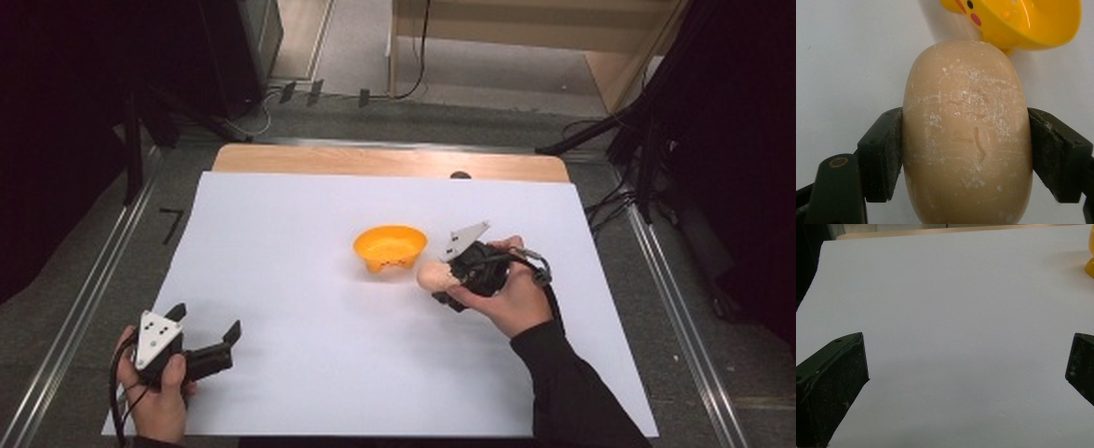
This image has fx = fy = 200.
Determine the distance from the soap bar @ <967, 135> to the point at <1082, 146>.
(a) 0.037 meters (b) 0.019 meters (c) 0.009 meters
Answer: (a)
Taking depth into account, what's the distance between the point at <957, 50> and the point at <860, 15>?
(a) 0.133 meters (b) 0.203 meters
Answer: (a)
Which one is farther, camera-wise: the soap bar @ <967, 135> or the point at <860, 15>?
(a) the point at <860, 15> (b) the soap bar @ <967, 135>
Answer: (a)
